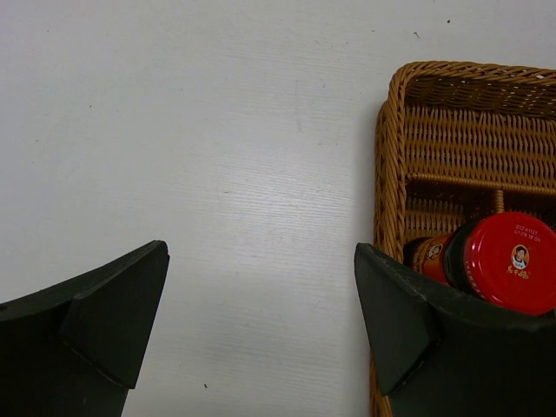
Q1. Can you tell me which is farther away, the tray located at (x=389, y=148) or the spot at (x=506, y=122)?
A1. The spot at (x=506, y=122)

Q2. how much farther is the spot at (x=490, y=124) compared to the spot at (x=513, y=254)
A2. 17.3 cm

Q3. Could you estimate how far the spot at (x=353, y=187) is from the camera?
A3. 36.9 cm

